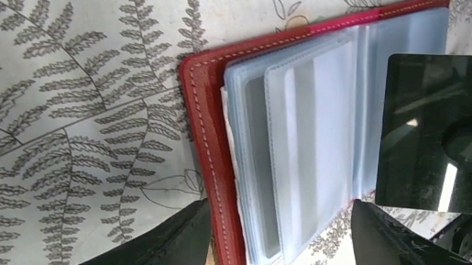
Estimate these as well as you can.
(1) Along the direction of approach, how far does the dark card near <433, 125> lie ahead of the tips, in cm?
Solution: Roughly 5cm ahead of the tips.
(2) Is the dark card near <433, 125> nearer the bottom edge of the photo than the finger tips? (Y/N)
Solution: N.
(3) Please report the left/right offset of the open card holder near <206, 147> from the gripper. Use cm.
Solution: Maybe 3cm left.
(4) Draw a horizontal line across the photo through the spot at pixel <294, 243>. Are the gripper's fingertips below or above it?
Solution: In the photo, the gripper's fingertips are above the spot at pixel <294, 243>.
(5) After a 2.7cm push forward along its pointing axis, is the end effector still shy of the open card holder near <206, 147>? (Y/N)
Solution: N
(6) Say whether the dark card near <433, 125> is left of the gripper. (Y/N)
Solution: N
